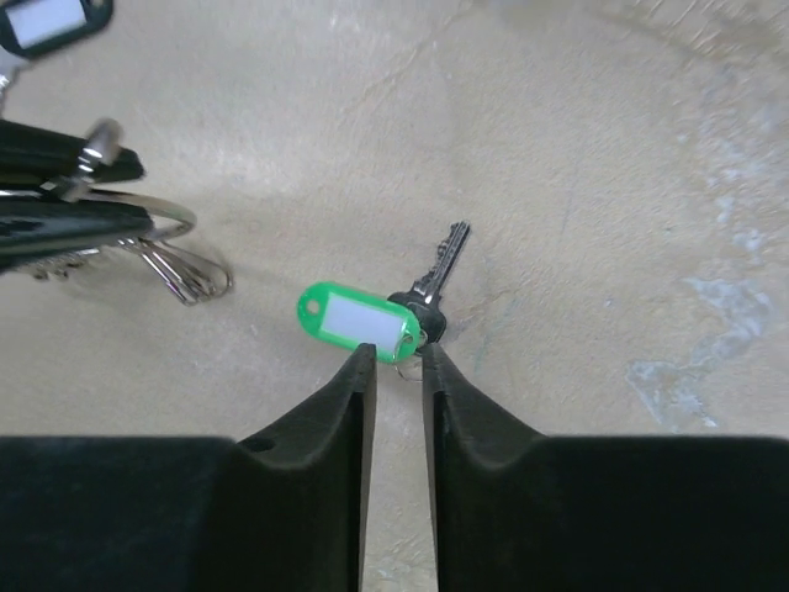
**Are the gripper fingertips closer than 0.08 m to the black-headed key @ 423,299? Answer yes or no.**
Yes.

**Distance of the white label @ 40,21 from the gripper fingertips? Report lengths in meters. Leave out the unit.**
0.190

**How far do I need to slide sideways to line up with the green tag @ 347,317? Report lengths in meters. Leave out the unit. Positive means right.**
-0.020

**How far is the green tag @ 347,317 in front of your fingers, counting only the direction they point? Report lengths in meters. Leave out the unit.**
0.030

